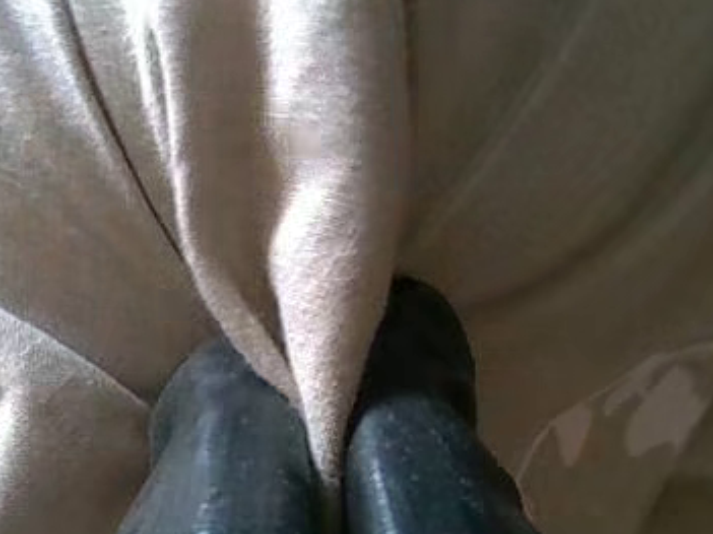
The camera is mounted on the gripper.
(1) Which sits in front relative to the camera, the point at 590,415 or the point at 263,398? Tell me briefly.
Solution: The point at 263,398.
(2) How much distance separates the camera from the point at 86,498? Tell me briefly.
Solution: 94 mm.
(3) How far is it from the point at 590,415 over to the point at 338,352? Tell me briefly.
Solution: 66 mm or so.
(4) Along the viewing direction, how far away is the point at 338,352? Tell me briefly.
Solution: 68 mm, roughly.
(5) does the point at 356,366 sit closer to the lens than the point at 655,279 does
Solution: yep
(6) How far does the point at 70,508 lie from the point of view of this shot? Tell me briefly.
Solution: Close to 93 mm.
